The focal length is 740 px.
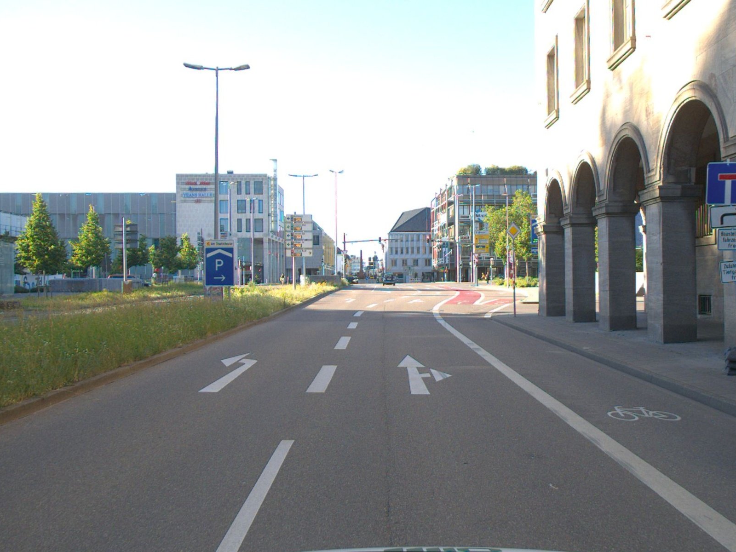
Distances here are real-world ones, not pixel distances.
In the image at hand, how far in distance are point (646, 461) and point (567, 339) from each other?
10733 millimetres

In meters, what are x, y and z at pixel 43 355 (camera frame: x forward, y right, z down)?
(9.56, -4.08, 0.96)

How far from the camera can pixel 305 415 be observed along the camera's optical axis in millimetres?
8260

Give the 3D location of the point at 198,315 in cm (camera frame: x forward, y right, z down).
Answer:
(1918, -431, 96)

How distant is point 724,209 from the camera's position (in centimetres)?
1082

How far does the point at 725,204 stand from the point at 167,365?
9.00 meters

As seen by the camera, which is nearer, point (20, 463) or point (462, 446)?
point (20, 463)

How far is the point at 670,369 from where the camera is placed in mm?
11210

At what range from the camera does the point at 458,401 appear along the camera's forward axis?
9249 mm

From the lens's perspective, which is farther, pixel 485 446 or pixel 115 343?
pixel 115 343

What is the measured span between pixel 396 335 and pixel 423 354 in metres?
4.64

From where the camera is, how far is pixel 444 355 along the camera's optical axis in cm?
1470

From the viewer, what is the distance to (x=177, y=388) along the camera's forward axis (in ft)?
33.6

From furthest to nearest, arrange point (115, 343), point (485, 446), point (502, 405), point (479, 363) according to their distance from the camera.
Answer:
point (479, 363) → point (115, 343) → point (502, 405) → point (485, 446)

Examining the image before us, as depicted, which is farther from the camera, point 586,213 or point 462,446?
point 586,213

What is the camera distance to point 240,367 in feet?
41.0

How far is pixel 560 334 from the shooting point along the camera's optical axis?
1812 cm

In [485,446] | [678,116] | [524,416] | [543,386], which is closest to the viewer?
[485,446]

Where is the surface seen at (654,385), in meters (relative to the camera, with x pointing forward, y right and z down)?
(10.47, 4.10, 1.50)

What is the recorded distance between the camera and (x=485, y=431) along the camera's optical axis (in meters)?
7.47

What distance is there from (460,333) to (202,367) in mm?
9420

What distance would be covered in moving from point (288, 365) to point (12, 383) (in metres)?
5.30

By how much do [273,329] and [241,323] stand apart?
1.06 m
